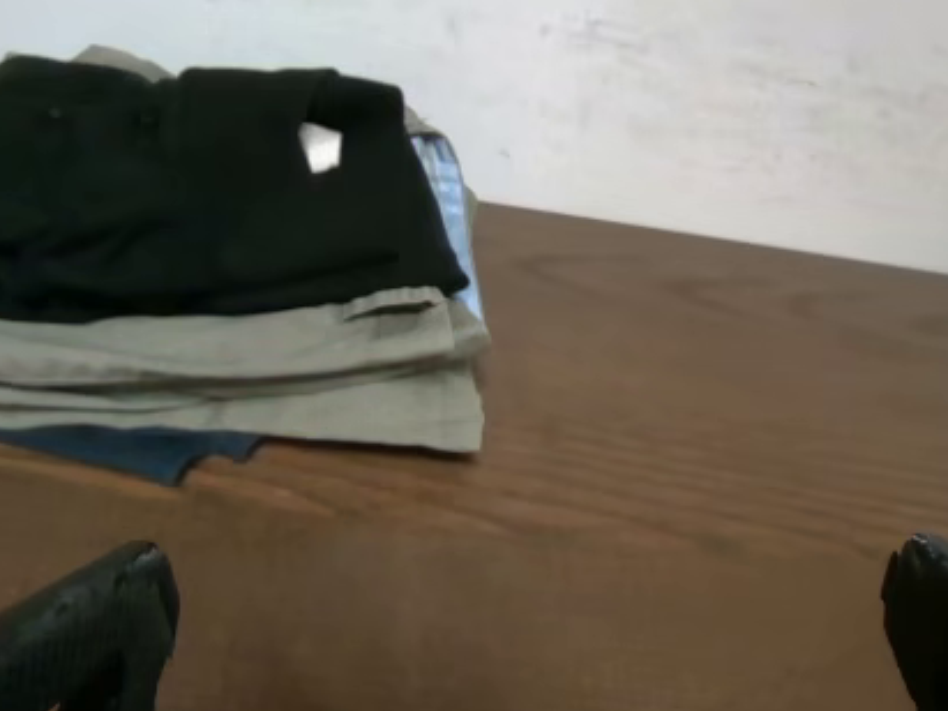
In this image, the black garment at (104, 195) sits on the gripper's left.
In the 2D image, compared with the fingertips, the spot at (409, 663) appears lower.
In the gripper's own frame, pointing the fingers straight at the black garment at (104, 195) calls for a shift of 18 centimetres to the left and 2 centimetres down.
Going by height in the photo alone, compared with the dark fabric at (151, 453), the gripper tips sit lower.
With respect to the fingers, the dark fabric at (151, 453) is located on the left.
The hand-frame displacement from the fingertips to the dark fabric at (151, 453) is 16 centimetres to the left, 12 centimetres down and 19 centimetres forward.
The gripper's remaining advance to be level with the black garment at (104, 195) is 24 centimetres.
